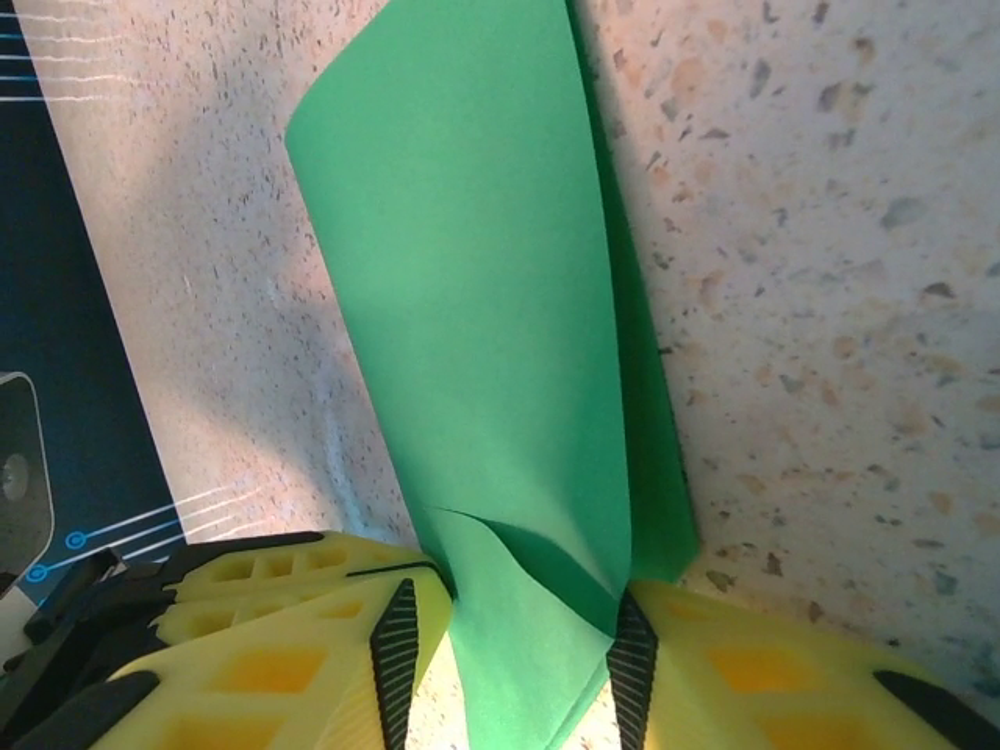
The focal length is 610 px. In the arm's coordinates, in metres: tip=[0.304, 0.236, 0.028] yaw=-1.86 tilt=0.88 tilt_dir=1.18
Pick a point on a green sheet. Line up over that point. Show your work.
Green sheet: pixel (449, 172)
Going straight down, the gripper lands at: (600, 554)
Offset right in the image ≈ -0.039 m
Offset up in the image ≈ 0.060 m
Image right, in the arm's axes = (cos(yaw), sin(yaw)) = (cos(-1.86), sin(-1.86)) = (-0.285, -0.958)
Image up, in the arm's axes = (-sin(yaw), cos(yaw)) = (0.958, -0.285)
Move = offset right × image right + offset up × image up = -0.039 × (-0.285, -0.958) + 0.060 × (0.958, -0.285) = (0.069, 0.020) m
Target = tip + move = (0.304, 0.236) + (0.069, 0.020) = (0.373, 0.256) m
Distance to move = √(0.069² + 0.020²) = 0.072 m
Lined up already (within 0.02 m)? 0.072 ≥ 0.02, so no
